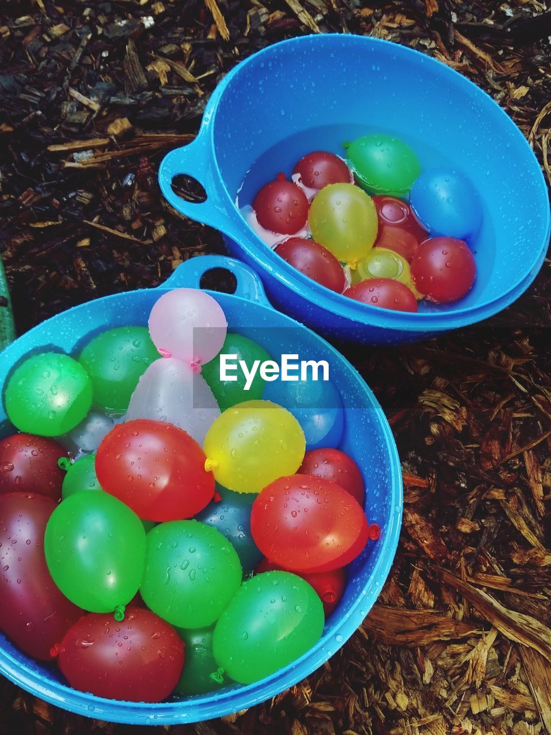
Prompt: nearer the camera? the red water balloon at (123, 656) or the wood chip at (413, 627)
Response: The red water balloon.

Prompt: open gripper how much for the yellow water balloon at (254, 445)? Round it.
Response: Around 0.06 m.

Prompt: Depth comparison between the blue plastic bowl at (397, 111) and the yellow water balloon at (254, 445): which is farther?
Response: The blue plastic bowl.

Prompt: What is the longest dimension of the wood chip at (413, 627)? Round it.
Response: Around 0.09 m.

